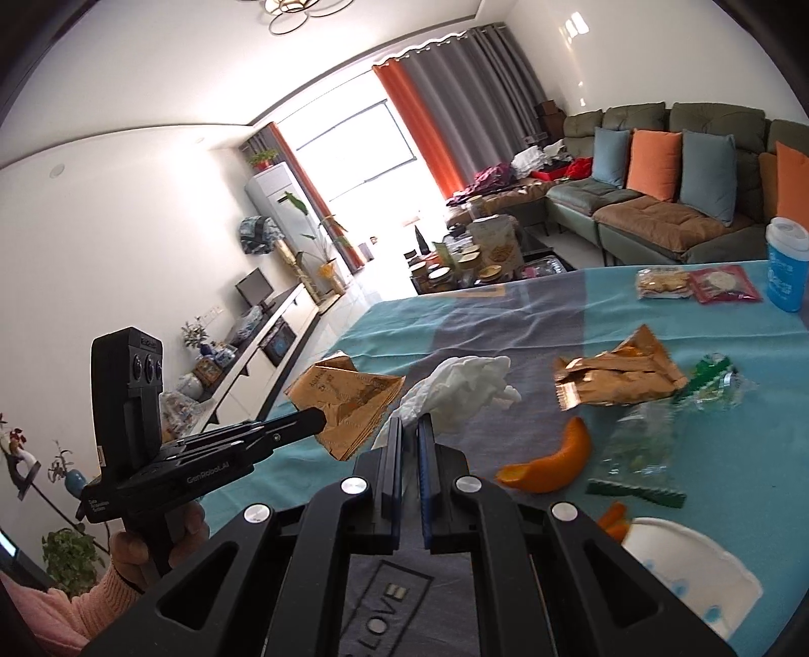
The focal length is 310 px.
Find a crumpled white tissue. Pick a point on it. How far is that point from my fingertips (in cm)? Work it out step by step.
Where the fingertips would meet: at (409, 435), depth ~ 12.9 cm
Crumpled white tissue: at (455, 389), depth ~ 12.5 cm
Forward = object depth - fingertip depth = 12.5 - 12.9 = -0.4 cm
Right of the fingertips ~ 1.9 cm
Down from the fingertips ~ -2.0 cm
Straight-line distance = sqrt(forward**2 + right**2 + down**2) = sqrt((-0.4)**2 + 1.9**2 + (-2.0)**2) = 2.8 cm
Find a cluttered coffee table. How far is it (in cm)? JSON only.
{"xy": [481, 263], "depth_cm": 101.0}
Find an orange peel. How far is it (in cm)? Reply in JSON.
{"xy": [551, 463], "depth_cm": 15.3}
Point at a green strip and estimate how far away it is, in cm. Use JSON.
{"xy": [640, 455], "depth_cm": 12.6}
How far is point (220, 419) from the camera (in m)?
1.601
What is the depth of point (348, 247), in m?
3.604
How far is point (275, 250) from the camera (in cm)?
311.9
